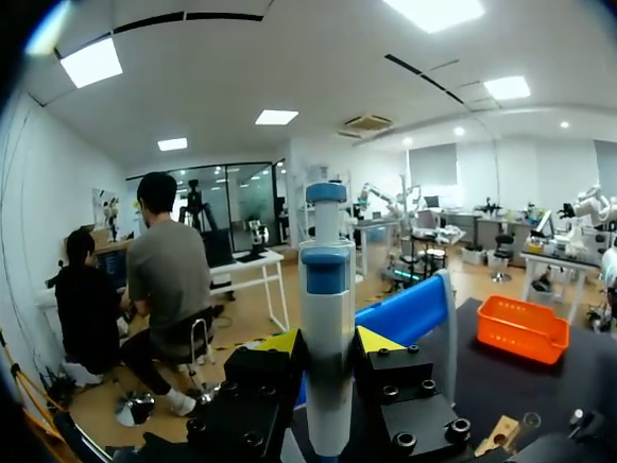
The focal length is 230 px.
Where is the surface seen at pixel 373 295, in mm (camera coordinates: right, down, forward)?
(754, 752, 2491)

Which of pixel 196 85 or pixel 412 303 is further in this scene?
pixel 196 85

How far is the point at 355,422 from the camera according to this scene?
0.293 metres

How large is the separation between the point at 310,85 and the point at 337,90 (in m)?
0.391

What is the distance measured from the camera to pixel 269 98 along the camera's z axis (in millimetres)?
2687

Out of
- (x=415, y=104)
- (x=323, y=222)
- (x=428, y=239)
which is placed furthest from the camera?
(x=415, y=104)

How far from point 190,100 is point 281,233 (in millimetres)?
4269

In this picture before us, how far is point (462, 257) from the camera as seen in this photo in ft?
10.415

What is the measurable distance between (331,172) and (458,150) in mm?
3245

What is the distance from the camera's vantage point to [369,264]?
12.095 ft

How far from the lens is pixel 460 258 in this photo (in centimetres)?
337.0

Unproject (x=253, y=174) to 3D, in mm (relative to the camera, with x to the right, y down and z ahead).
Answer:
(-1456, -1493, 5678)

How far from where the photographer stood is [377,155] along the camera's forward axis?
5598 millimetres

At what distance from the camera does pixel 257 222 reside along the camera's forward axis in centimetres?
191.4

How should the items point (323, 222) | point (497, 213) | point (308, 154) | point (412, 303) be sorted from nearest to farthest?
1. point (323, 222)
2. point (412, 303)
3. point (497, 213)
4. point (308, 154)

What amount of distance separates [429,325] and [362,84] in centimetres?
295.4

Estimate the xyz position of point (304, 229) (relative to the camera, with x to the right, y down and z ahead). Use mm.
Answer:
(-90, -33, 4790)

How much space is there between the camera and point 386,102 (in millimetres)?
2888

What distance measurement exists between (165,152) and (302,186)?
3.261 meters

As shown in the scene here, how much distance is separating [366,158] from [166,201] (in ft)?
17.548

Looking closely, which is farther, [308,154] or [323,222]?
[308,154]

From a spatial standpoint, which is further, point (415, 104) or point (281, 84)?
point (415, 104)

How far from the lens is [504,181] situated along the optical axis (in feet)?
11.205
